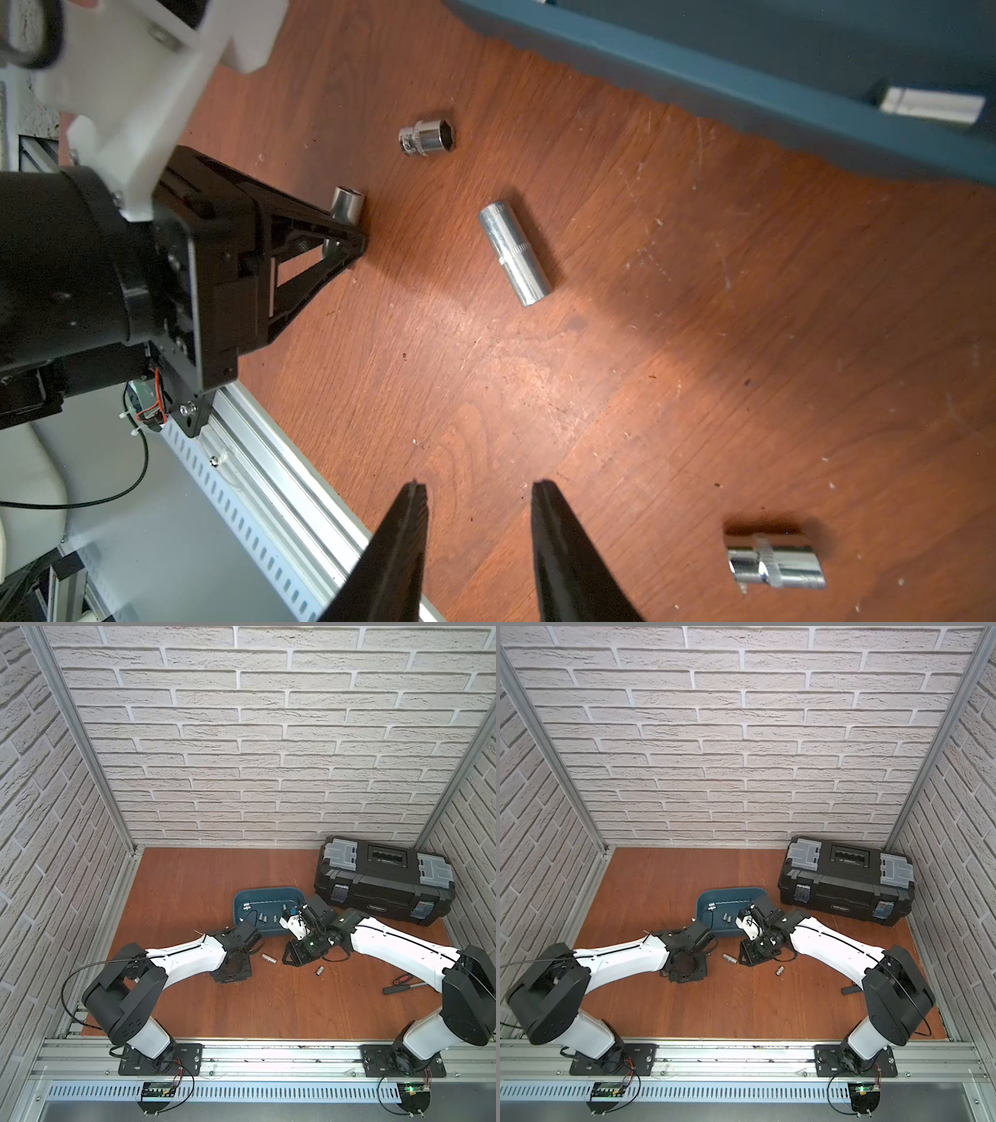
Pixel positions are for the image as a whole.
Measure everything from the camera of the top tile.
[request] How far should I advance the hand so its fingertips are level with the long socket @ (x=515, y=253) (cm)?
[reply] 9.0 cm
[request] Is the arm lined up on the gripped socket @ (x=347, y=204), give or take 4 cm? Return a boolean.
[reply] false
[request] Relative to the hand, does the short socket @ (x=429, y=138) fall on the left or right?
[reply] left
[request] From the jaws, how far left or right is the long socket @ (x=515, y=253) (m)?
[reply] 0.012 m to the right
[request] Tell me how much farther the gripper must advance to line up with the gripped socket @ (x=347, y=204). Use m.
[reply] 0.143 m
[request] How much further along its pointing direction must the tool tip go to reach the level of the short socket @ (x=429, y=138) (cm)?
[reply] 12.3 cm
